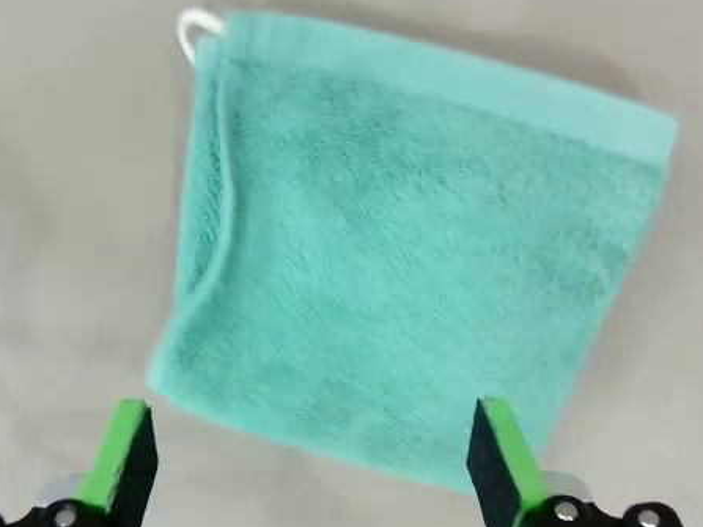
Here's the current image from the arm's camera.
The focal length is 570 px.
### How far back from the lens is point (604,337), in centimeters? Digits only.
23.2

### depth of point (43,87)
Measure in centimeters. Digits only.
23.9

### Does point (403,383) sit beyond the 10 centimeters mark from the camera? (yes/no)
Yes.

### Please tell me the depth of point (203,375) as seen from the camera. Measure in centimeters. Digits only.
24.5

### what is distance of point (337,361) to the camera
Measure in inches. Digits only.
9.4

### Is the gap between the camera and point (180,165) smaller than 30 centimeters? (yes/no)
Yes.

